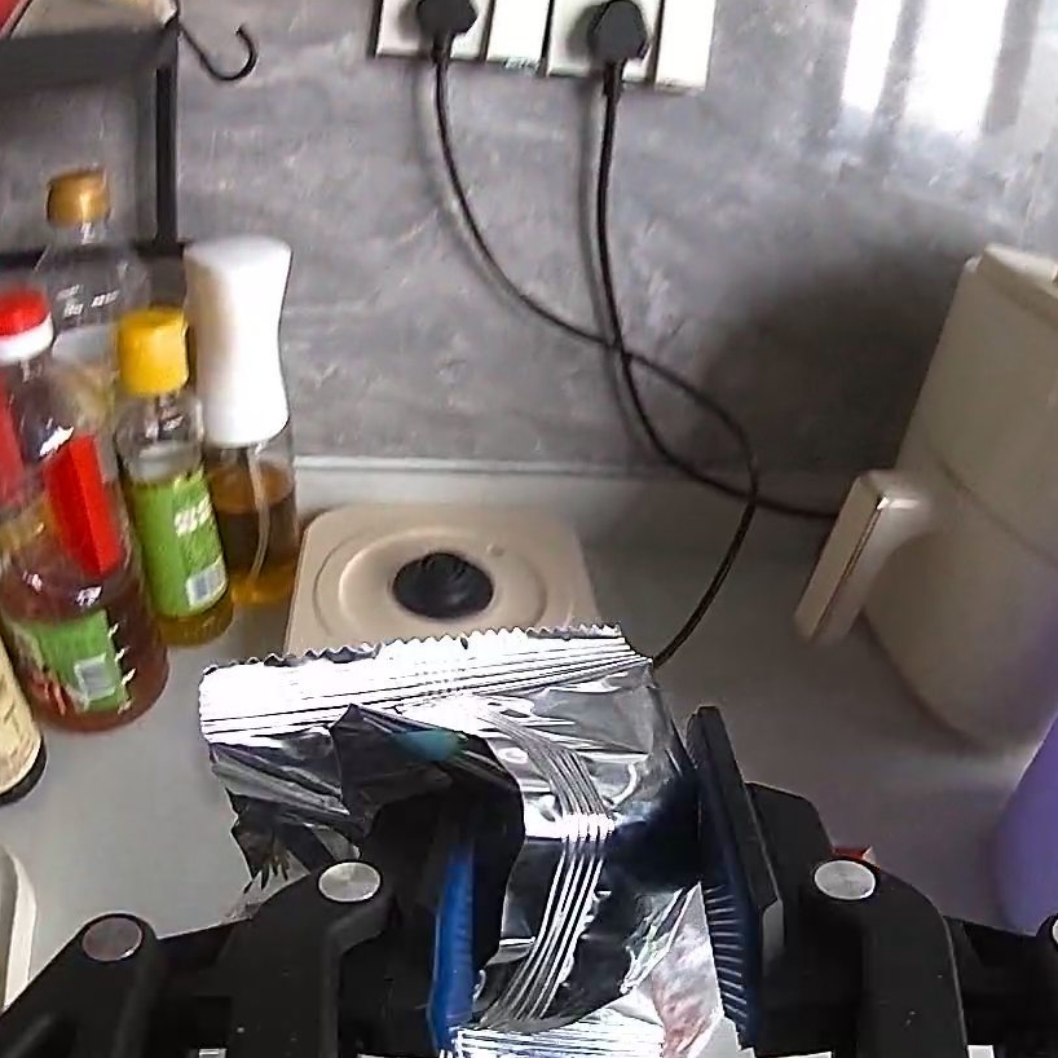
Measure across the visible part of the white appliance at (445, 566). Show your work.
Physical size: about 17.3 cm
Opposite edges: (296, 582), (581, 552)
Apparent size = sqrt((581 - 296)^2 + (582 - 552)^2) = 287 px
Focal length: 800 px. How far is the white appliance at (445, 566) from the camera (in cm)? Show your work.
Distance = focal length * physical size / apparent size = 800 * 17.3 / 287 = 48.2 cm
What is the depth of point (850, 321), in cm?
49.7
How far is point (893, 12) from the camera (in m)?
0.38
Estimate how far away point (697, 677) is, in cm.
45.2
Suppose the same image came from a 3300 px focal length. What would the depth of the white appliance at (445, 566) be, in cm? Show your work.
Distance = focal length * physical size / apparent size = 3300 * 17.3 / 287 = 198.9 cm
